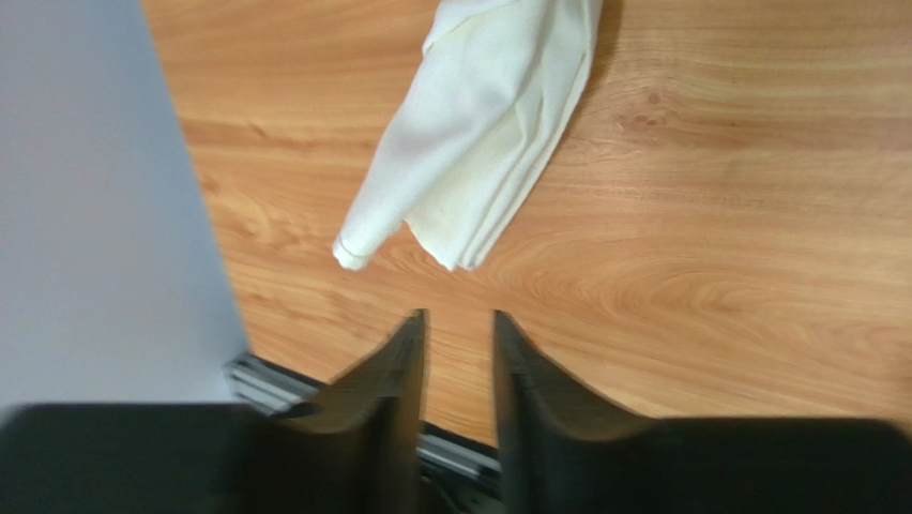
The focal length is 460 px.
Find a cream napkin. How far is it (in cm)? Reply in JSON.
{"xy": [482, 140], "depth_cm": 24.4}
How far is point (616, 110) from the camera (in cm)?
23.3
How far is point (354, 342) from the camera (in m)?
0.430
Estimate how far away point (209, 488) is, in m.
0.030
